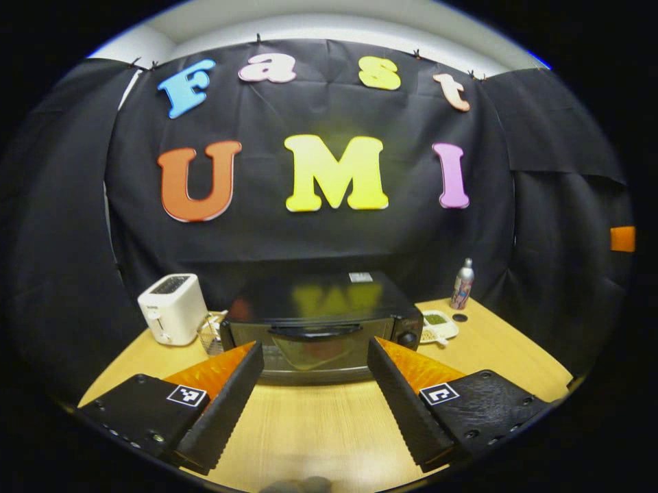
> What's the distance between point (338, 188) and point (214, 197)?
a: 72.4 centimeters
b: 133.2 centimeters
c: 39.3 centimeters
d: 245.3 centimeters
c
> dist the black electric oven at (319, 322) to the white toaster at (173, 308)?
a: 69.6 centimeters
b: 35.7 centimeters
b
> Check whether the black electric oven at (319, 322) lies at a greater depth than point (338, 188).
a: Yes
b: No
b
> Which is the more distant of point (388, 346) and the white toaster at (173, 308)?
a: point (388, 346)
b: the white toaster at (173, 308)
b
